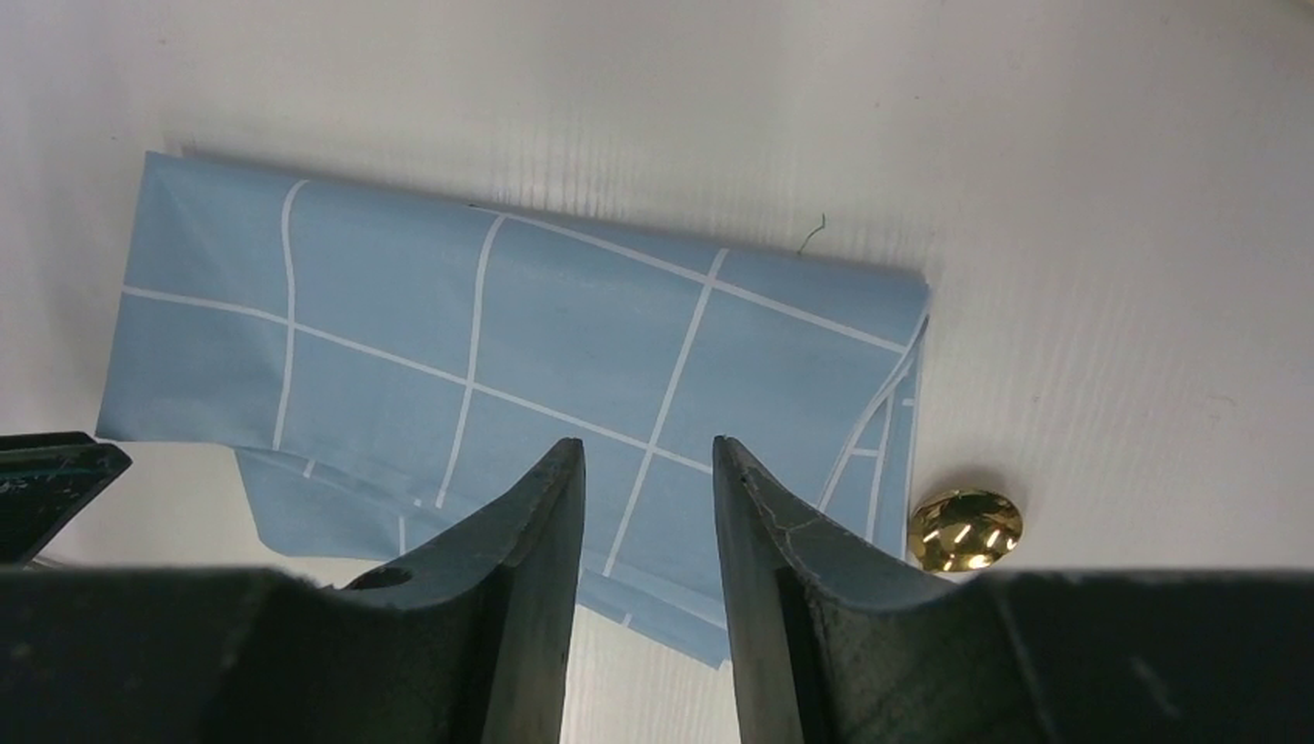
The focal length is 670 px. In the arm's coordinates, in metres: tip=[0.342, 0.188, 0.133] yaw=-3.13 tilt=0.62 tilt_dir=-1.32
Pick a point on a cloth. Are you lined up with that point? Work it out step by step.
Cloth: pixel (380, 337)
Going straight down, the gripper lands at: (702, 329)
Error right in the image ~ -0.140 m
Error up in the image ~ -0.008 m
Image right, in the arm's axes = (cos(yaw), sin(yaw)) = (cos(-3.13), sin(-3.13)) = (-1.000, -0.012)
Image up, in the arm's axes = (-sin(yaw), cos(yaw)) = (0.012, -1.000)
Move = error right * image right + error up * image up = -0.140 * (-1.000, -0.012) + (-0.008) * (0.012, -1.000) = (0.140, 0.010) m
Target = tip + move = (0.342, 0.188) + (0.140, 0.010) = (0.482, 0.198) m
Length of the move = sqrt(0.140**2 + 0.010**2) = 0.140 m
Lined up (within 0.02 m)? 0.140 >= 0.02, so no
